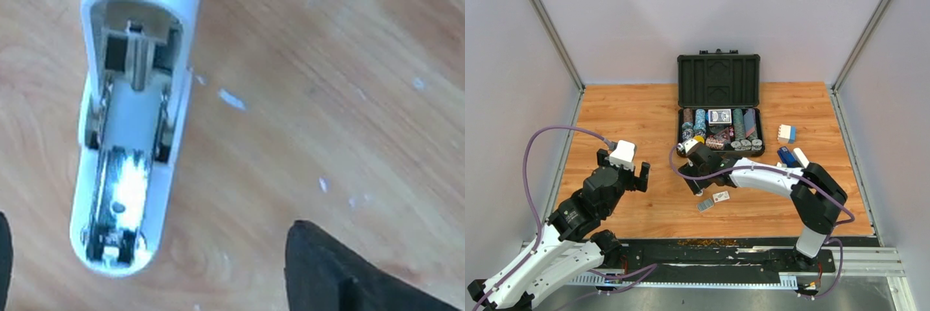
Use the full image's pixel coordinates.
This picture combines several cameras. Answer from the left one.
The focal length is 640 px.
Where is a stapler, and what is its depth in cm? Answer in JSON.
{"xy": [135, 119], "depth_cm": 17.0}
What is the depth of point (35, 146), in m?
0.194
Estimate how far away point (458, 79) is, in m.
0.184
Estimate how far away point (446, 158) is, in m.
0.190
